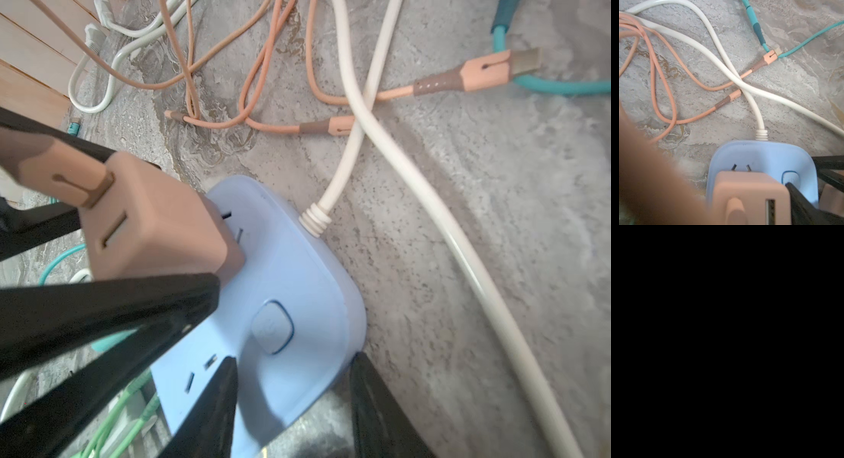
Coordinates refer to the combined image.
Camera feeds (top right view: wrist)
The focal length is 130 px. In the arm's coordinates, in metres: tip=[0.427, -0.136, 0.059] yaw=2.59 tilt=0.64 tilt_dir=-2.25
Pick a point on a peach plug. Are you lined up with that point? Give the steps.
Peach plug: at (751, 200)
Spot straight below the gripper: (734, 191)
Offset right in the image ≈ 0.006 m
Offset up in the image ≈ 0.006 m (measured in the arm's xy plane; from this camera angle, the point appears below the landing spot)
Image right, in the arm's axes = (cos(yaw), sin(yaw)) = (cos(2.59), sin(2.59)) = (-0.852, 0.524)
Image up, in the arm's axes = (-sin(yaw), cos(yaw)) = (-0.524, -0.852)
Move = offset right × image right + offset up × image up = 0.006 × (-0.852, 0.524) + 0.006 × (-0.524, -0.852) = (-0.008, -0.002) m
New position = tip + move = (0.427, -0.136) + (-0.008, -0.002) = (0.419, -0.138) m
Distance to move = √((-0.008)² + (-0.002)²) = 0.008 m
Lined up (within 0.02 m)? 0.008 < 0.02, so yes
